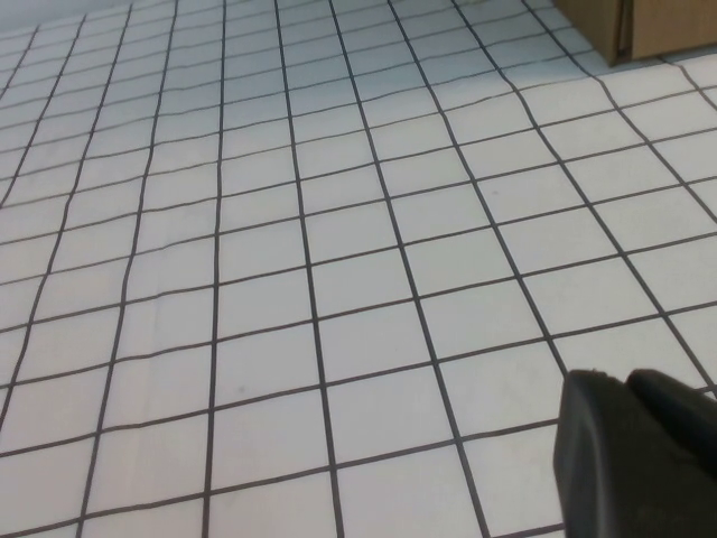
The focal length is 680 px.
Need to know if the point at (297, 489) is further from the camera than the point at (428, 314).

no

Give the depth of the point at (282, 379) relative to the camera. (in centimetres) Round it.

around 29 centimetres

Please tell me the depth of the point at (351, 193) as seen from the camera. (in centimetres) Round it.

around 38 centimetres

Estimate the distance from the camera to the point at (273, 254). (in centimetres) Round it.

around 35 centimetres

Which of the two, the point at (459, 265) or the point at (128, 502), is further from the camera?

the point at (459, 265)

How far does the point at (428, 314) sit from the point at (273, 254) in centimetres? Round it.

around 9 centimetres

How far apart are the point at (297, 489) and the point at (128, 502) in real space, point to point in centimetres? Round it.

around 7 centimetres

